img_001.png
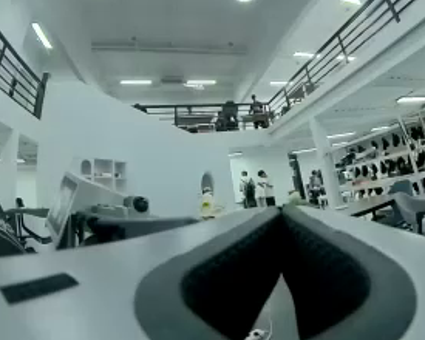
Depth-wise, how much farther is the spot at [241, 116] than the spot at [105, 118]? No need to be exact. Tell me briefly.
Close to 240 centimetres.
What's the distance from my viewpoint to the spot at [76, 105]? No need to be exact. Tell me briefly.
Depth: 443 centimetres.
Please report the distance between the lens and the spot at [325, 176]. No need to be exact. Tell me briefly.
455 centimetres.
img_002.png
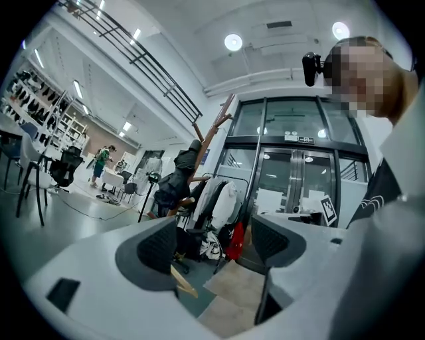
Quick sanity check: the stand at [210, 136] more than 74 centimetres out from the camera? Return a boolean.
False
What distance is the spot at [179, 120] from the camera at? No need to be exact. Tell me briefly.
249 centimetres from the camera.
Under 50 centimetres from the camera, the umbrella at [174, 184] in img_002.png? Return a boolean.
True
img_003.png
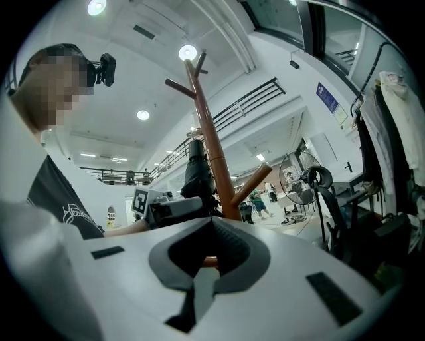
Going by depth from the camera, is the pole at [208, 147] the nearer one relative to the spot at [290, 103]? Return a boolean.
True
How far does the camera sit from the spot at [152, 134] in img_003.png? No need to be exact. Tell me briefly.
538 centimetres.
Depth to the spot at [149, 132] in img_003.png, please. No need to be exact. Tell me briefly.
518 centimetres or so.
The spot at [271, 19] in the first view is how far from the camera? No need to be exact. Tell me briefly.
Roughly 544 centimetres from the viewpoint.
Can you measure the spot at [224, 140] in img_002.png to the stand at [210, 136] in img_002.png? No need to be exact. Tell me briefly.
Close to 229 centimetres.
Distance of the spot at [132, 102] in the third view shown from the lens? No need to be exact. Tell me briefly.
It's about 338 centimetres away.
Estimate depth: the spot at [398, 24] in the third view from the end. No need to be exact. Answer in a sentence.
The camera is 196 centimetres from the spot at [398, 24] in the third view from the end.
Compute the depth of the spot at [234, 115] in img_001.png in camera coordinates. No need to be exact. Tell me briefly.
I'd say 694 centimetres.
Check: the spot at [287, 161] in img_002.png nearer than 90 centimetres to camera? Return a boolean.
False
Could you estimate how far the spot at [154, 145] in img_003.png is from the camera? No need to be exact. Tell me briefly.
About 608 centimetres from the camera.
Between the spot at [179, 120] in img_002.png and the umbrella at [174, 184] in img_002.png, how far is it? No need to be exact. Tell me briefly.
Around 270 centimetres, point to point.
